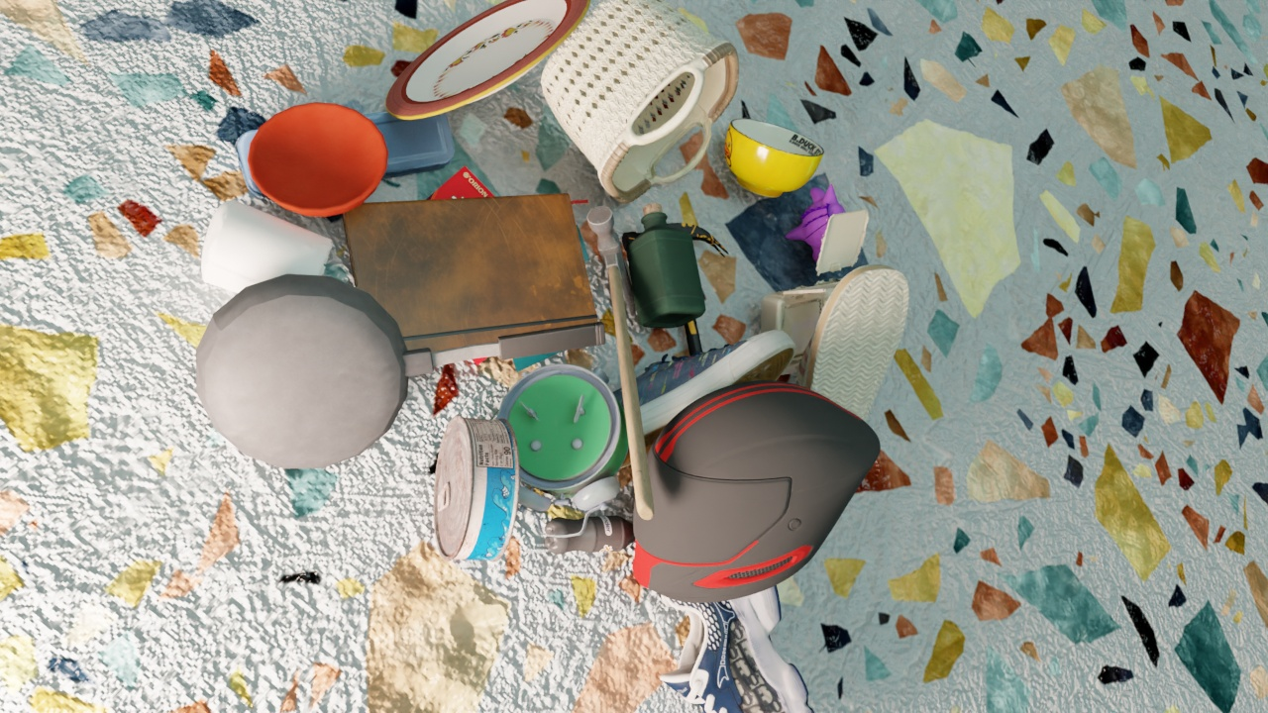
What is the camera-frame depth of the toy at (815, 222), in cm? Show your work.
Opposite edges: (831, 185), (798, 241)
Real size across the view ≈ 7.9 cm
Size in the image = √((831 - 798)² + (241 - 185)²) = 65 px
Focal length ≈ 910 px
Depth = focal length · real size / size in the image = 910 · 7.9 / 65 = 110.6 cm
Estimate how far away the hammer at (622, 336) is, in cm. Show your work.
Opposite edges: (598, 205), (651, 519)
Real size across the view ≈ 31.0 cm
Size in the image = √((651 - 598)² + (519 - 205)²) = 318 px
Depth = focal length · real size / size in the image = 910 · 31.0 / 318 = 88.7 cm
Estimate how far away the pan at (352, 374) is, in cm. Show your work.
Opposite edges: (199, 340), (602, 340)
Real size across the view ≈ 35.5 cm
Size in the image = 602 - 199 = 403 px
Depth = focal length · real size / size in the image = 910 · 35.5 / 403 = 80.2 cm
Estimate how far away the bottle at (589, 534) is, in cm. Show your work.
Opposite edges: (546, 538), (633, 532)
Real size across the view ≈ 8.8 cm
Size in the image = √((633 - 546)² + (538 - 532)²) = 87 px
Depth = focal length · real size / size in the image = 910 · 8.8 / 87 = 92.0 cm
